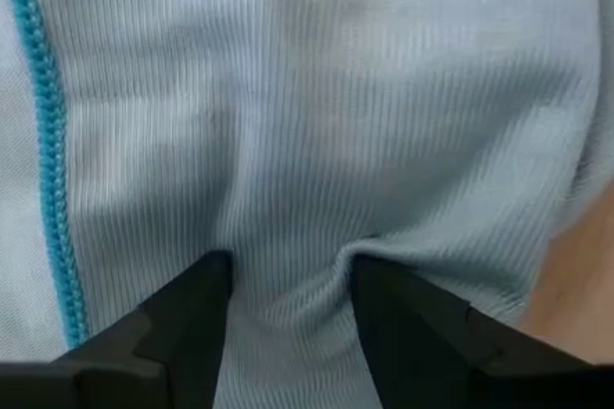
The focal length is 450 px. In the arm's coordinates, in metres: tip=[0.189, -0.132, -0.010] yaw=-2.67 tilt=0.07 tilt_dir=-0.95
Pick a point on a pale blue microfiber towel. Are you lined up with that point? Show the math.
Pale blue microfiber towel: at (108, 104)
Going straight down, the gripper lands at: (290, 268)
Offset right in the image ≈ -0.040 m
Offset up in the image ≈ 0.040 m
Image right, in the arm's axes = (cos(yaw), sin(yaw)) = (cos(-2.67), sin(-2.67)) = (-0.891, -0.454)
Image up, in the arm's axes = (-sin(yaw), cos(yaw)) = (0.454, -0.891)
Move = offset right * image right + offset up * image up = -0.040 * (-0.891, -0.454) + 0.040 * (0.454, -0.891) = (0.054, -0.017) m
New position = tip + move = (0.189, -0.132) + (0.054, -0.017) = (0.243, -0.149) m
Distance to move = sqrt(0.054^2 + (-0.017)^2) = 0.057 m
Lined up (within 0.02 m)? 0.057 >= 0.02, so no
